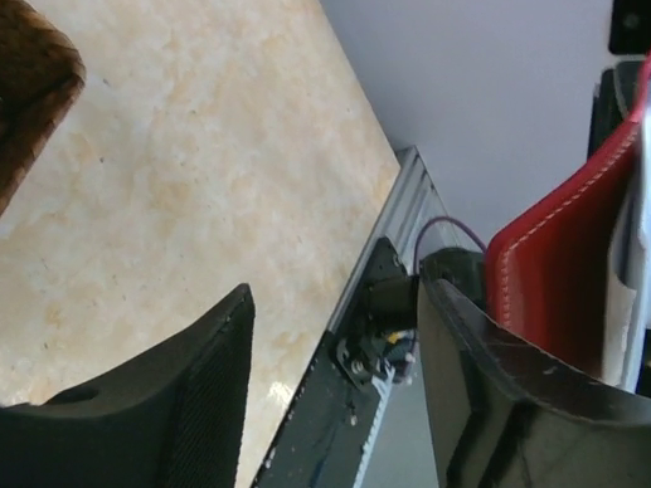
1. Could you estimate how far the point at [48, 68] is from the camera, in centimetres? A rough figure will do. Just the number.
29
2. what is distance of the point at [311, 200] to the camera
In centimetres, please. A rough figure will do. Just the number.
58
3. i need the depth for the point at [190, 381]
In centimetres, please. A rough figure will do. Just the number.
9
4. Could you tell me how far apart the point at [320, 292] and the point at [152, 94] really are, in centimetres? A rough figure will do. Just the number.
25
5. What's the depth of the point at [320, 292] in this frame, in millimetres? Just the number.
565
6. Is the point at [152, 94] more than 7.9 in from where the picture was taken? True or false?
True
